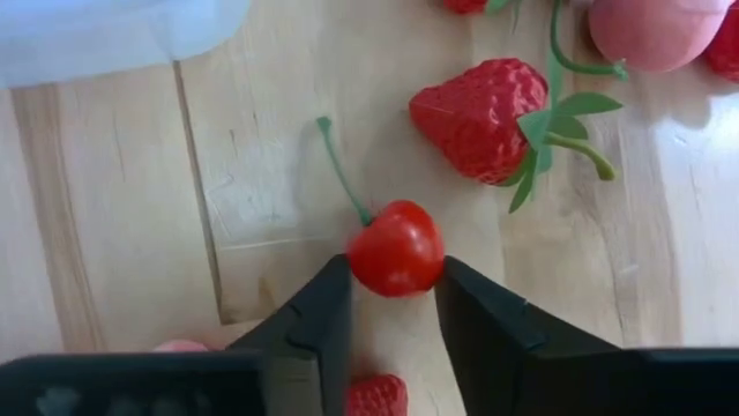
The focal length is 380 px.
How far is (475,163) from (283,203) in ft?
0.180

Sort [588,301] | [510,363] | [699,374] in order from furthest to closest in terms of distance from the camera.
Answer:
[588,301]
[510,363]
[699,374]

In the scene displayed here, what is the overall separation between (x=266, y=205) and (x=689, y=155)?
13.7cm

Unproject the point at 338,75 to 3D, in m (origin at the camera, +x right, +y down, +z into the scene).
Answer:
(-0.008, -0.039, 0.110)

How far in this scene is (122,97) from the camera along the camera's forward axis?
0.343ft

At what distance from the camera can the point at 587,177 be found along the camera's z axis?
0.119 m

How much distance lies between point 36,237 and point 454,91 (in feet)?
0.400

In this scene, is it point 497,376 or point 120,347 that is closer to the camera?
point 497,376

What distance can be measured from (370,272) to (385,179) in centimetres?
2.9

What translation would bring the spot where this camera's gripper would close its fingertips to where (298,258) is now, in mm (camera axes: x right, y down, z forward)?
(-31, -4, 2)

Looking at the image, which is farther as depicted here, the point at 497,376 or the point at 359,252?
the point at 359,252

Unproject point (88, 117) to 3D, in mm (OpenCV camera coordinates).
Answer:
(-78, -25, 104)

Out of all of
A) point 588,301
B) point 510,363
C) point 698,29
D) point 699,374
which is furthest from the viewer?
point 588,301

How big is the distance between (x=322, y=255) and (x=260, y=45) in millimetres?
63

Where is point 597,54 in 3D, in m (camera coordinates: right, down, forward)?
(0.072, -0.048, 0.116)

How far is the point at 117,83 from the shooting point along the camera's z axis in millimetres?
104

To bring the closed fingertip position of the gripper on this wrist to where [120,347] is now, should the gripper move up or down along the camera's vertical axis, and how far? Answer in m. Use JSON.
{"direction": "down", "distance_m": 0.021}

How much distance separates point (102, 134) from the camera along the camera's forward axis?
104 mm

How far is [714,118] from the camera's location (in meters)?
0.123

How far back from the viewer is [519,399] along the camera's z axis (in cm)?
6.2

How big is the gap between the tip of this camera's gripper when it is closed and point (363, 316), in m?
0.019

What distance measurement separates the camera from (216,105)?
10.7cm

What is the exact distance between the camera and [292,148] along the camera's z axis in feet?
0.360

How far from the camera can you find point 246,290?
11.0 cm

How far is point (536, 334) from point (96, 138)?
11.9 centimetres

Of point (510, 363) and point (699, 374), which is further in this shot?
point (510, 363)

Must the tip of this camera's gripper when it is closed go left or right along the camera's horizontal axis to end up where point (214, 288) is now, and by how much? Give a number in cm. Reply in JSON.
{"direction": "left", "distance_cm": 5.5}
